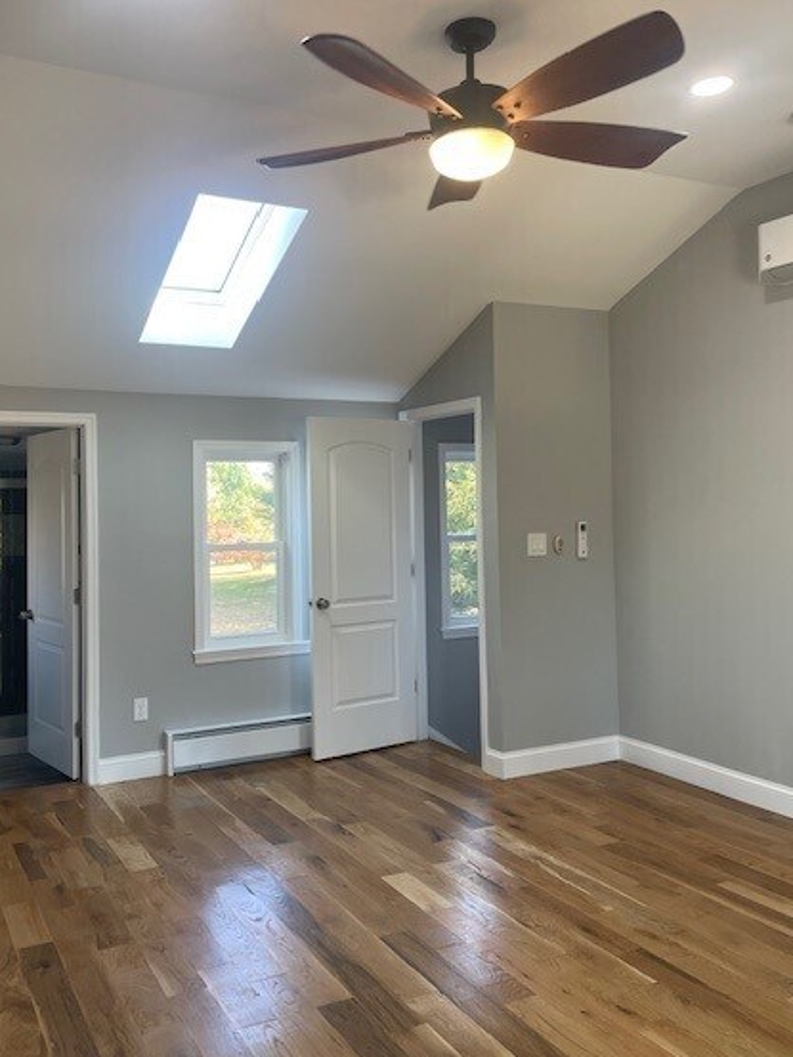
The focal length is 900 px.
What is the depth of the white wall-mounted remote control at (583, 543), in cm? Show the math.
Opposite edges: (582, 521), (582, 560)
Actual size parallel to the image plane ≈ 22.4 cm
Apparent size = 560 - 521 = 39 px
Distance from the camera = focal length * actual size / apparent size = 900 * 22.4 / 39 = 516.9 cm
